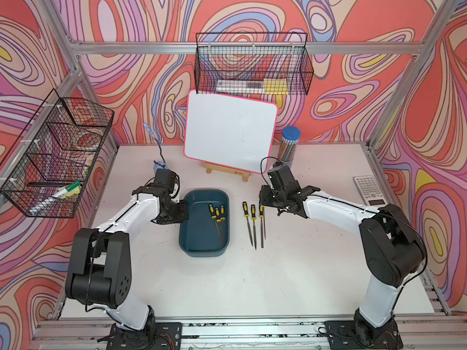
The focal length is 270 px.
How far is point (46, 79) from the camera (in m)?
0.812
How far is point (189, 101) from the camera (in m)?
1.033
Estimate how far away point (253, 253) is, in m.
0.910
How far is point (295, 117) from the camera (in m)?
1.166
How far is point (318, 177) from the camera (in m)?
1.105
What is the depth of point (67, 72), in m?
0.919
